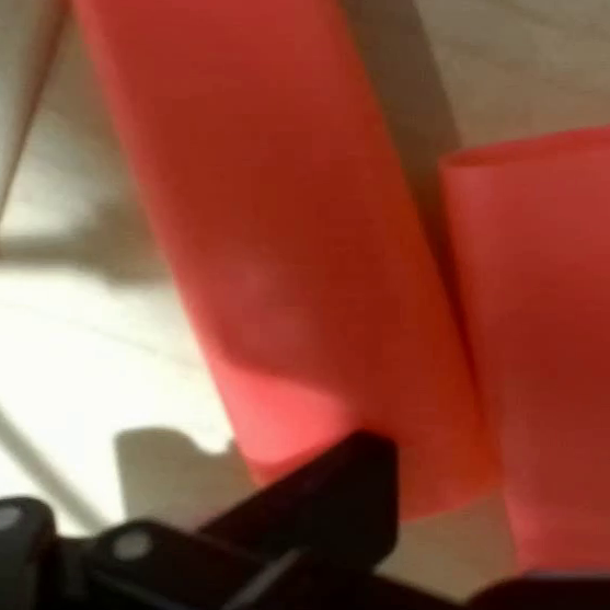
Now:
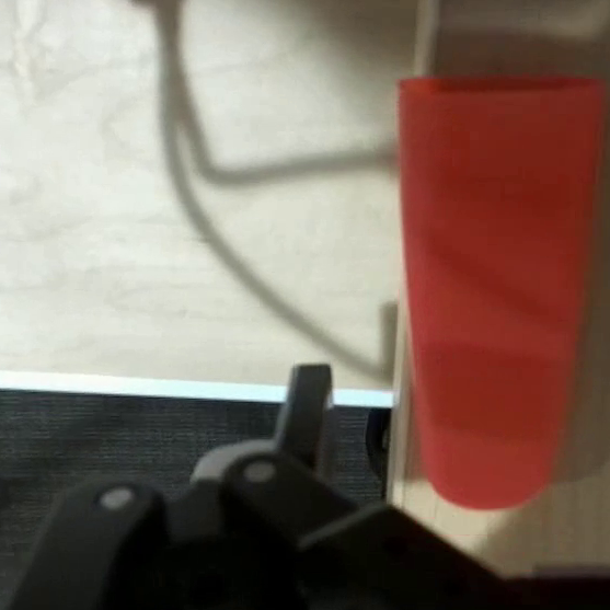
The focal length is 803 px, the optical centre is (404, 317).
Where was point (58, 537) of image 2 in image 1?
on the gripper
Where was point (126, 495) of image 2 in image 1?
on the gripper
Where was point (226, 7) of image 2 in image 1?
out of view
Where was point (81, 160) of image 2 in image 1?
out of view
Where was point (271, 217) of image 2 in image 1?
out of view
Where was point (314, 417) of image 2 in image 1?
on the gripper
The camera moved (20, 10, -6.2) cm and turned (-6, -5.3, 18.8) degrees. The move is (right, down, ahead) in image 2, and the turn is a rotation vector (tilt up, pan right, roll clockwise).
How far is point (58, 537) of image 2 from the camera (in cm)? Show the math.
In image 1: it moves with the camera, so can't triangulate
Depth by eye: about 10.0 cm
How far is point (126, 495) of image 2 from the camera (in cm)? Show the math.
In image 1: it moves with the camera, so can't triangulate
Depth by eye: about 10.7 cm
